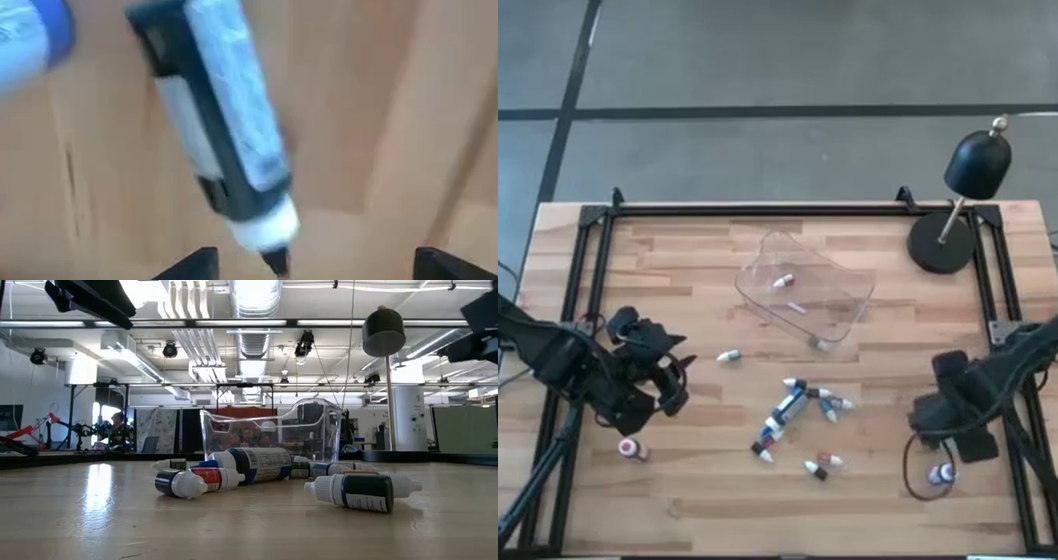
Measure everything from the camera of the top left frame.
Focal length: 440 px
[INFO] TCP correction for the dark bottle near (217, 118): Left: 3.2 cm, up: 3.1 cm.
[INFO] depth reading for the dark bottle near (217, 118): 13.9 cm.
